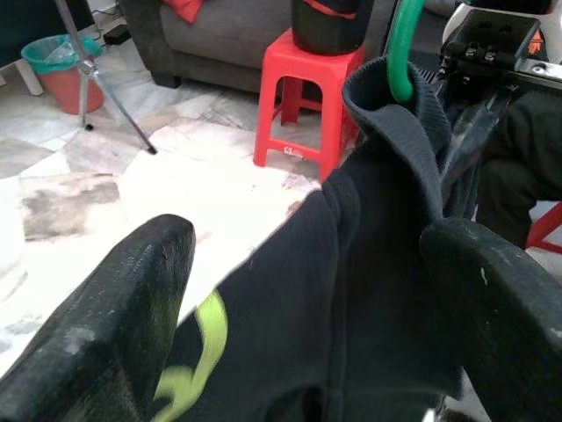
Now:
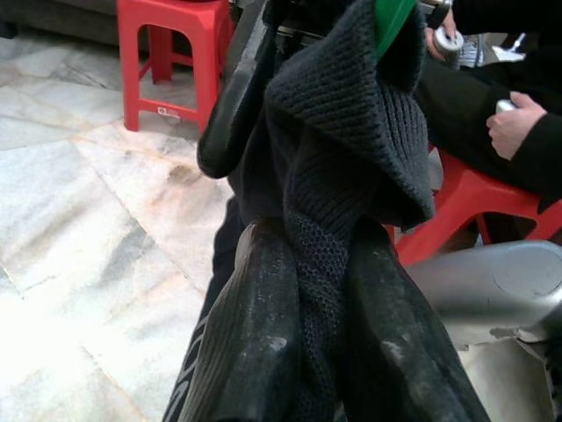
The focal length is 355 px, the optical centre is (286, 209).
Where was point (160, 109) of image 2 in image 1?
[286, 149]
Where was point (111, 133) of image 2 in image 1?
[241, 167]
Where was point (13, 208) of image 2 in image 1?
hidden
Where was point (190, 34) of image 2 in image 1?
[323, 84]
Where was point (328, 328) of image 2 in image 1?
moved
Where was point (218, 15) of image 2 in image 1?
[350, 67]
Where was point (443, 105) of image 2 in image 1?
out of view
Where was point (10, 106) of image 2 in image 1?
[168, 142]
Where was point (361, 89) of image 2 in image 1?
on the gripper
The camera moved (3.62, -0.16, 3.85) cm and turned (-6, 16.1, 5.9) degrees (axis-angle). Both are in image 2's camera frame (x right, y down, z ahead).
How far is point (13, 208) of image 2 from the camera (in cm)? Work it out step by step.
In image 1: hidden, so can't triangulate
Estimated depth ≈ 96.0 cm
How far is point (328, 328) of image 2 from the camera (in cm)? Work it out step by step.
In image 1: it moved, so can't triangulate
Estimated depth ≈ 6.2 cm
